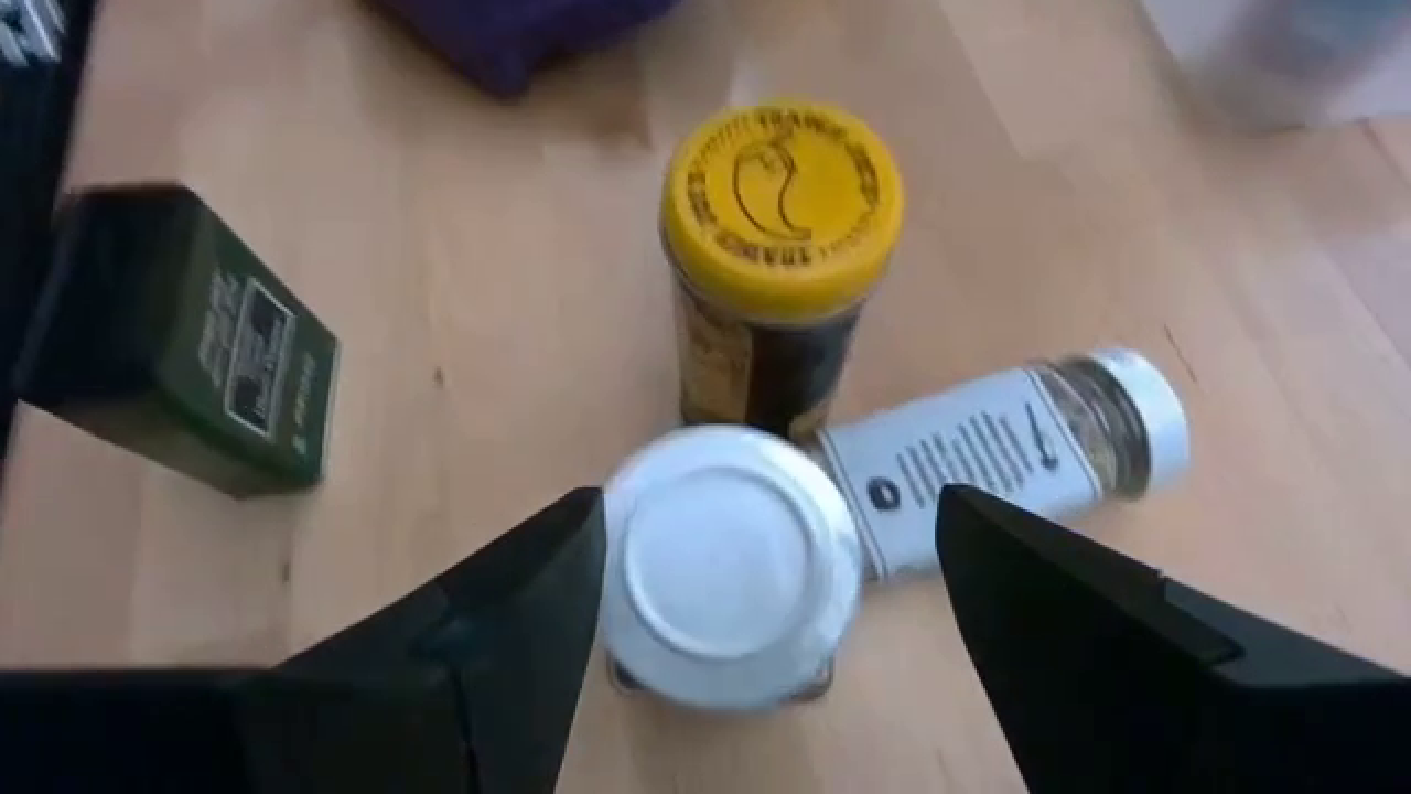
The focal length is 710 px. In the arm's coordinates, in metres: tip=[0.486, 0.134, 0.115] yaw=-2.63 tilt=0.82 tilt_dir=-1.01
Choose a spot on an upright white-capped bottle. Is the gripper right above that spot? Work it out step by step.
Upright white-capped bottle: at (728, 561)
Spot straight below the gripper: (772, 529)
Offset right in the image ≈ -0.007 m
Offset up in the image ≈ -0.005 m
Image right, in the arm's axes = (cos(yaw), sin(yaw)) = (cos(-2.63), sin(-2.63)) = (-0.872, -0.490)
Image up, in the arm's axes = (-sin(yaw), cos(yaw)) = (0.490, -0.872)
Move = offset right * image right + offset up * image up = -0.007 * (-0.872, -0.490) + (-0.005) * (0.490, -0.872) = (0.004, 0.008) m
Target = tip + move = (0.486, 0.134) + (0.004, 0.008) = (0.490, 0.142) m
Length of the move = sqrt(0.004^2 + 0.008^2) = 0.009 m
Lined up (within 0.02 m)? 0.009 < 0.02, so yes
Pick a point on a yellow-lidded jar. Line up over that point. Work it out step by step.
Yellow-lidded jar: at (785, 243)
Spot straight below the gripper: (772, 529)
Offset right in the image ≈ 0.004 m
Offset up in the image ≈ 0.055 m
Image right, in the arm's axes = (cos(yaw), sin(yaw)) = (cos(-2.63), sin(-2.63)) = (-0.872, -0.490)
Image up, in the arm's axes = (-sin(yaw), cos(yaw)) = (0.490, -0.872)
Move = offset right * image right + offset up * image up = 0.004 * (-0.872, -0.490) + 0.055 * (0.490, -0.872) = (0.023, -0.050) m
Target = tip + move = (0.486, 0.134) + (0.023, -0.050) = (0.509, 0.084) m
Length of the move = sqrt(0.023^2 + (-0.050)^2) = 0.055 m
Lined up before moving (within 0.02 m)? 0.055 >= 0.02, so no
